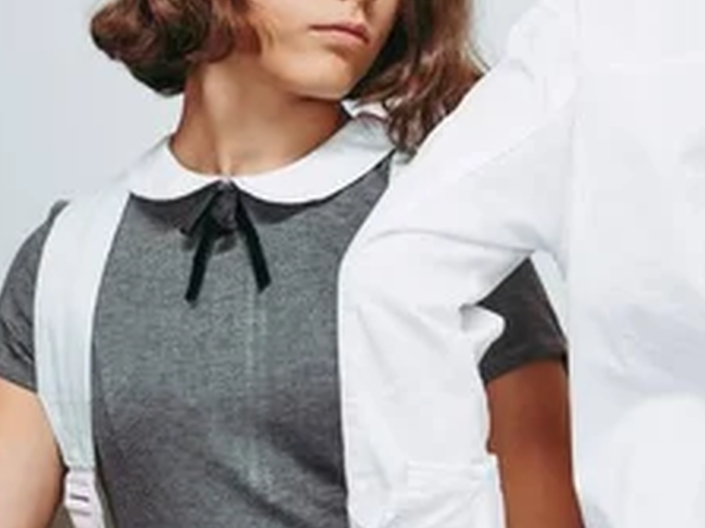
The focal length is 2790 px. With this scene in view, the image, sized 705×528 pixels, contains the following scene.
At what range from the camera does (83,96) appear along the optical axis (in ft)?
10.0

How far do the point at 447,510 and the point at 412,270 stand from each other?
0.45 ft

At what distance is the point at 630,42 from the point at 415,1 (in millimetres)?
553

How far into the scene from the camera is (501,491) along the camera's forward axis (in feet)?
5.79

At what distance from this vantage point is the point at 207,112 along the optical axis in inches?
83.4

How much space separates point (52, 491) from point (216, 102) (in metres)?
0.32

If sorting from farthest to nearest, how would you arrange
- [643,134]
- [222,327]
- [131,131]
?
[131,131] > [222,327] > [643,134]

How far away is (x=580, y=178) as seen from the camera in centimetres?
157

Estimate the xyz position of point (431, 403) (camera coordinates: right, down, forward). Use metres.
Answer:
(0.04, 0.08, 1.59)

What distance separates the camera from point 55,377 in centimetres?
205

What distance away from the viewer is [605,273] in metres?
1.56

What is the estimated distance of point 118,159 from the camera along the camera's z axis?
305 cm

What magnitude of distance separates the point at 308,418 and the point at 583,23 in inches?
17.9

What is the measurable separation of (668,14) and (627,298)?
0.16 metres

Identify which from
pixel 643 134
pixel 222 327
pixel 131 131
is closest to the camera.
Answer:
pixel 643 134

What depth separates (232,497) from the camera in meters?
1.96

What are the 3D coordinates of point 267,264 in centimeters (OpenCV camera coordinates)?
(-6, 0, 201)

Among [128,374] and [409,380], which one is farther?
[128,374]

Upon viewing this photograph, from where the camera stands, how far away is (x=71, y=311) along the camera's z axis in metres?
2.04

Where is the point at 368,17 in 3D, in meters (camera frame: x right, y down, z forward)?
(0.01, -0.18, 2.07)

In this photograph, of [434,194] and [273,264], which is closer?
[434,194]

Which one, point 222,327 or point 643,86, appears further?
point 222,327

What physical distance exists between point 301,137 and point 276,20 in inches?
3.8
